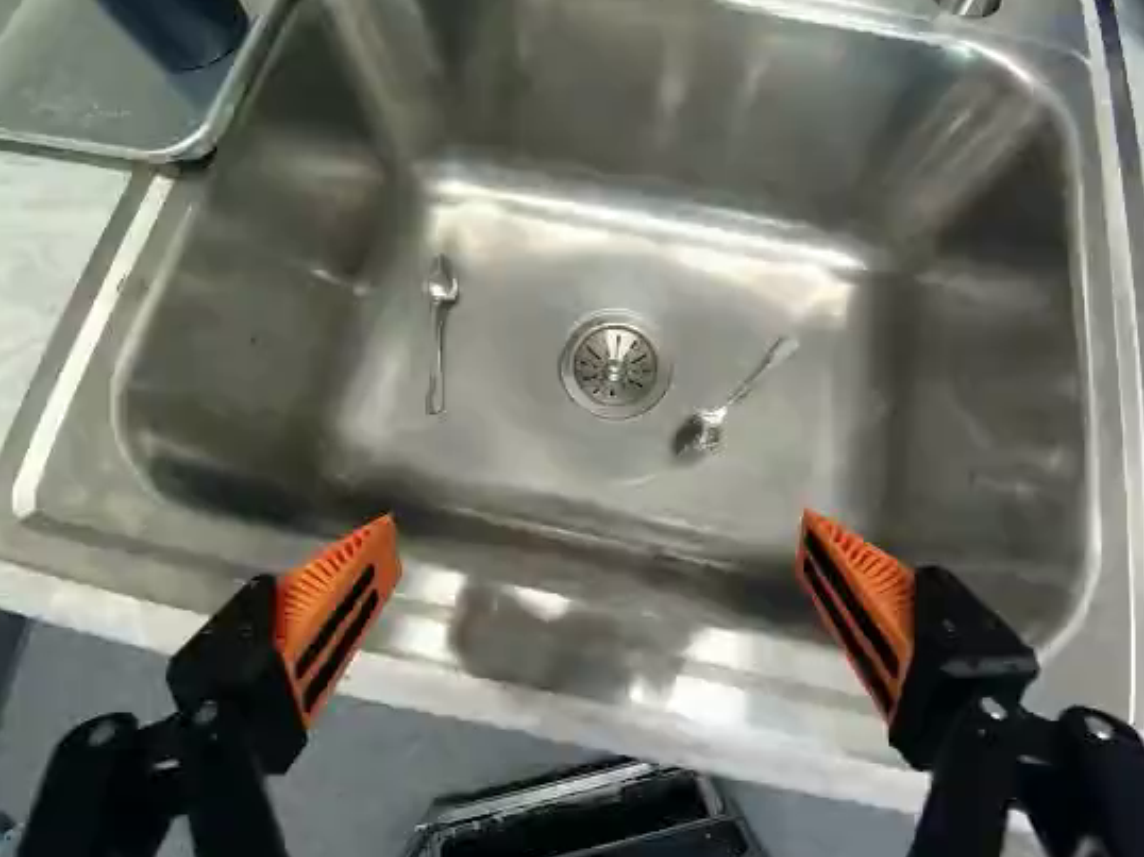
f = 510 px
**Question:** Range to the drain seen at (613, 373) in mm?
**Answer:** 511

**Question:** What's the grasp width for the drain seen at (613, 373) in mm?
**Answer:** 100

